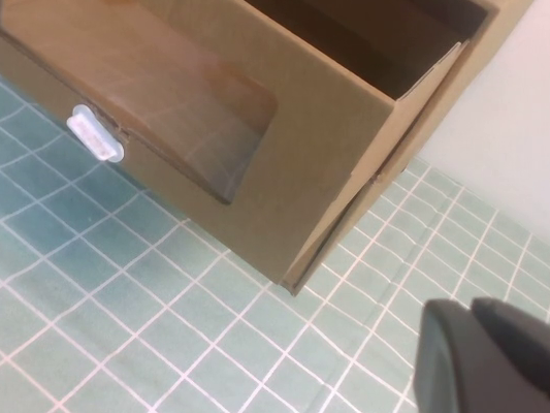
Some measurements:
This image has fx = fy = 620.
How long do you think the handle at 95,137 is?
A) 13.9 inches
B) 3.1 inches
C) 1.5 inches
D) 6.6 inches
C
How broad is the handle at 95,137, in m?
0.016 meters.
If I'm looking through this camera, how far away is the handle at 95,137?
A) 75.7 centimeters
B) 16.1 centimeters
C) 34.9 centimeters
C
